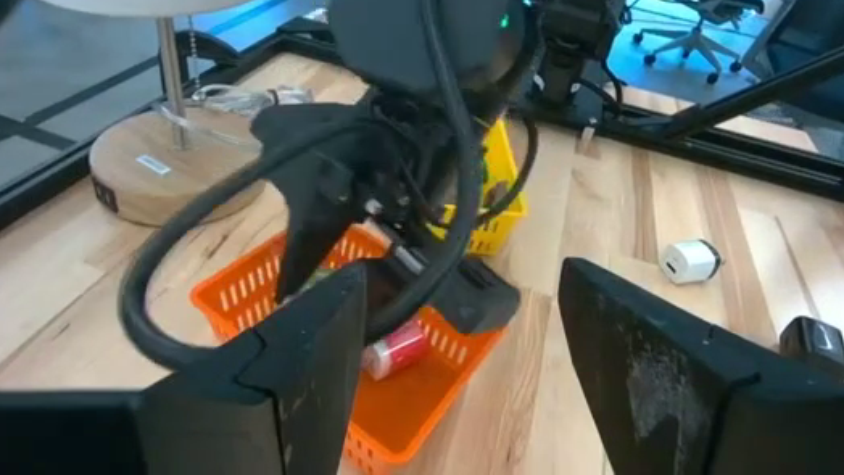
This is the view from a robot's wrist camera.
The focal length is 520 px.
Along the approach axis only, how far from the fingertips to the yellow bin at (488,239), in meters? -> 0.286
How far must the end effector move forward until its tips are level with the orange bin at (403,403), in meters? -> 0.157
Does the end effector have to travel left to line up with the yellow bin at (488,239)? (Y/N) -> N
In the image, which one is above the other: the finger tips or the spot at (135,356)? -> the finger tips
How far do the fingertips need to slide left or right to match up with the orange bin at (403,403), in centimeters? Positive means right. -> -2.2
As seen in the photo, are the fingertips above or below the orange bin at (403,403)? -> above
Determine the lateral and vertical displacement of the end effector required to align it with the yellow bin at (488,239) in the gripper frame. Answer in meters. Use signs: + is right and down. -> [0.042, 0.125]
